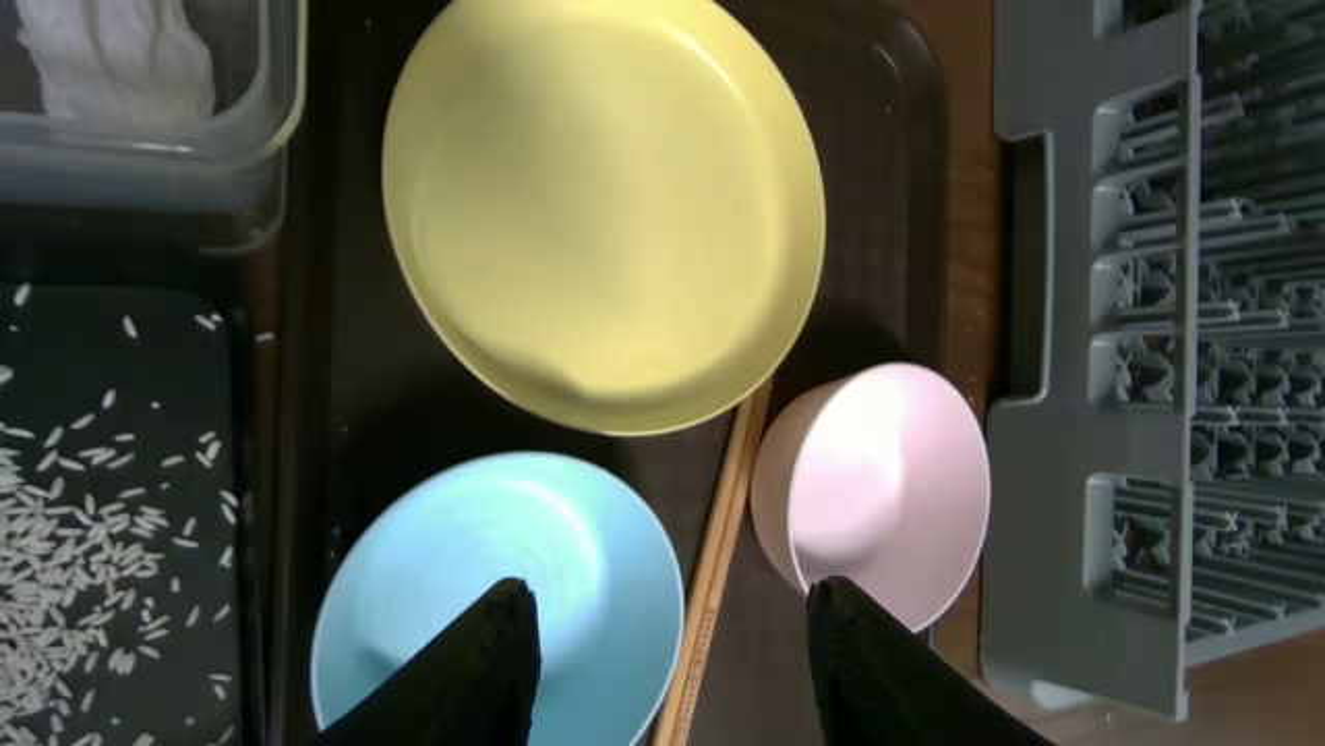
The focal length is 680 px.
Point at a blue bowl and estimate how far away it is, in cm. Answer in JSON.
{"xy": [526, 517], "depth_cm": 26.0}
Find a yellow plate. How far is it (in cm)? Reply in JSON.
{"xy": [605, 185], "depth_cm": 27.6}
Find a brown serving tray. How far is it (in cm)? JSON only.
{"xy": [388, 413], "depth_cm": 24.0}
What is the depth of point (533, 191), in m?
0.262
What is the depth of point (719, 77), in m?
0.291
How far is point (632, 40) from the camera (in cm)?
27.5
